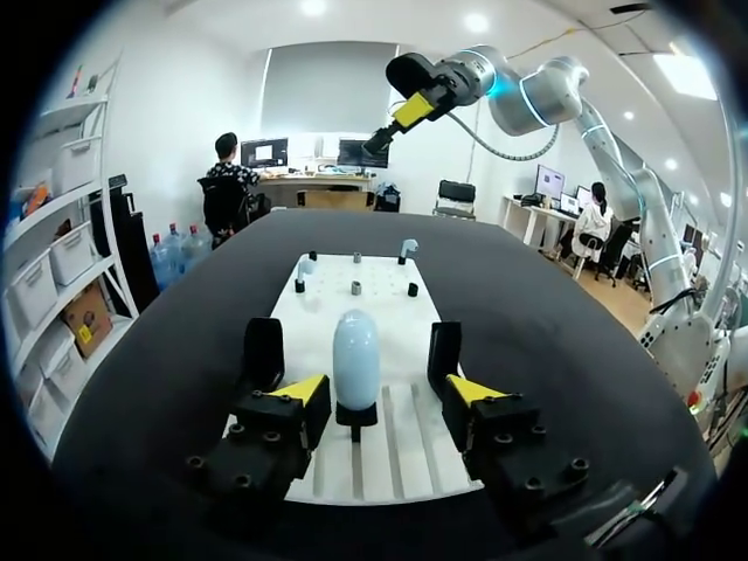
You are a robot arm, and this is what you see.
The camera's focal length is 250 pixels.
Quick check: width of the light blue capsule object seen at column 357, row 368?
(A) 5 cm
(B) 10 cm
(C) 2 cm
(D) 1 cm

C

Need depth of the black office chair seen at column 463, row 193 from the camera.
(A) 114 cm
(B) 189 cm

B

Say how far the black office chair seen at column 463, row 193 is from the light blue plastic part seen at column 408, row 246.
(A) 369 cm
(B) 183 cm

B

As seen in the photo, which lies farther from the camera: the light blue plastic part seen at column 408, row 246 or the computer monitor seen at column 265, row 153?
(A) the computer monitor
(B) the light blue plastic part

A

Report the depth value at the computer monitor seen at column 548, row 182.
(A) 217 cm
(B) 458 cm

A

